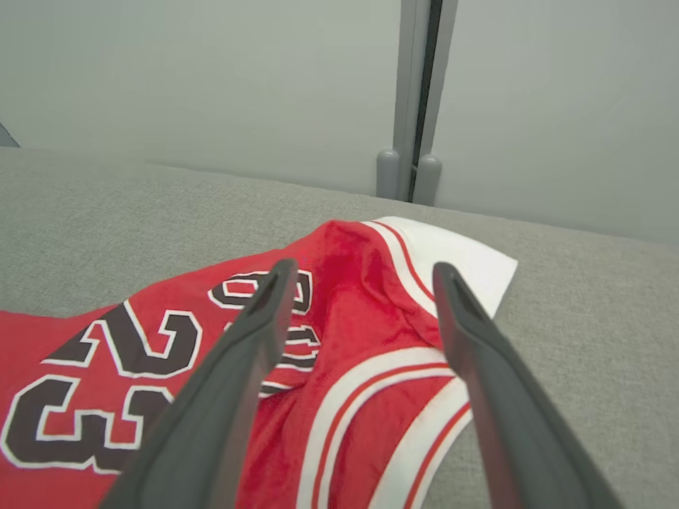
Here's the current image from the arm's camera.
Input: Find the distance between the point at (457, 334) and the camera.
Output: Around 0.081 meters
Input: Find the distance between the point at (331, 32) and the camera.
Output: Around 0.458 meters
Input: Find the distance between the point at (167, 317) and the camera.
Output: Around 0.206 meters
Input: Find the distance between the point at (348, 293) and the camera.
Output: Around 0.216 meters
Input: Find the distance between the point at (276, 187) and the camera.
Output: Around 0.354 meters
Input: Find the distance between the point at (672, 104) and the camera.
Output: Around 0.377 meters
